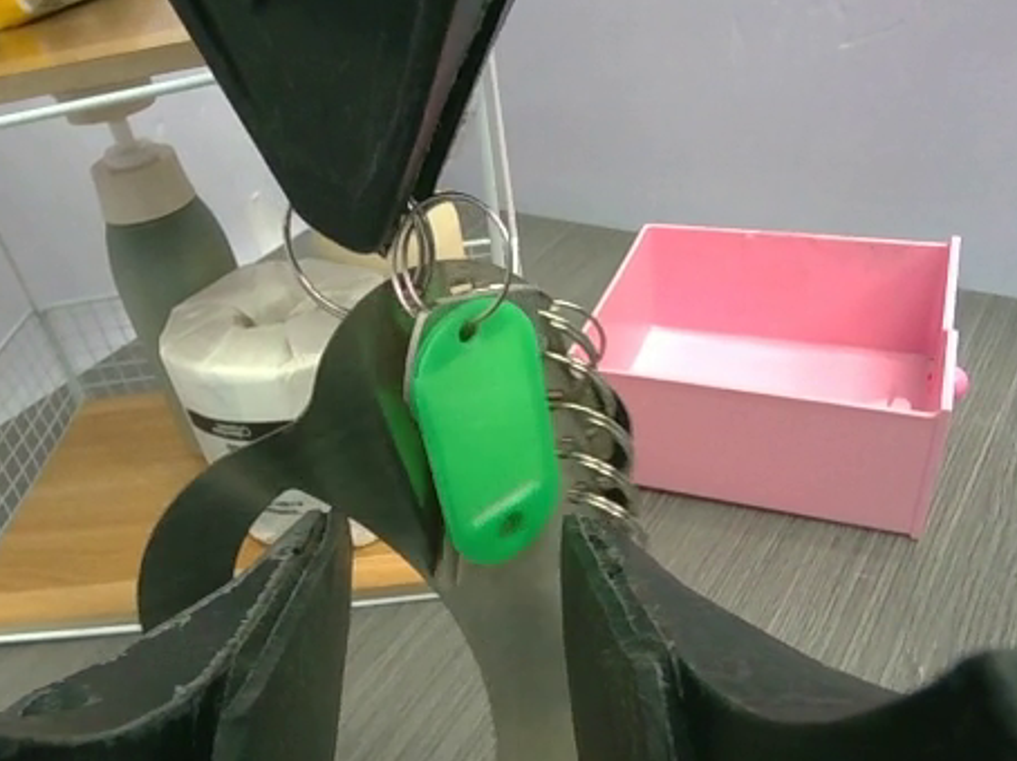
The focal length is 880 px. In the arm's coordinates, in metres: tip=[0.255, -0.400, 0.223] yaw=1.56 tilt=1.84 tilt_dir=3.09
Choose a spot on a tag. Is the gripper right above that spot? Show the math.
Tag: at (473, 379)
Spot straight below the gripper: (463, 537)
Offset right in the picture ~ 0.007 m
Offset up in the picture ~ -0.002 m
Picture right, in the arm's axes = (cos(yaw), sin(yaw)) = (cos(1.56), sin(1.56)) = (0.011, 1.000)
Picture up, in the arm's axes = (-sin(yaw), cos(yaw)) = (-1.000, 0.011)
Move = offset right * picture right + offset up * picture up = 0.007 * (0.011, 1.000) + (-0.002) * (-1.000, 0.011) = (0.002, 0.007) m
Target = tip + move = (0.255, -0.400) + (0.002, 0.007) = (0.257, -0.393) m
Length of the move = sqrt(0.002**2 + 0.007**2) = 0.007 m
Lined up (within 0.02 m)? 0.007 < 0.02, so yes
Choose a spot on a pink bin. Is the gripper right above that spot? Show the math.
Pink bin: at (782, 368)
Spot straight below the gripper: (463, 537)
Offset right in the picture ~ 0.150 m
Offset up in the picture ~ 0.319 m
Picture right, in the arm's axes = (cos(yaw), sin(yaw)) = (cos(1.56), sin(1.56)) = (0.011, 1.000)
Picture up, in the arm's axes = (-sin(yaw), cos(yaw)) = (-1.000, 0.011)
Move = offset right * picture right + offset up * picture up = 0.150 * (0.011, 1.000) + 0.319 * (-1.000, 0.011) = (-0.317, 0.154) m
Target = tip + move = (0.255, -0.400) + (-0.317, 0.154) = (-0.062, -0.246) m
Length of the move = sqrt((-0.317)**2 + 0.154**2) = 0.352 m
Lined up (within 0.02 m)? 0.352 >= 0.02, so no
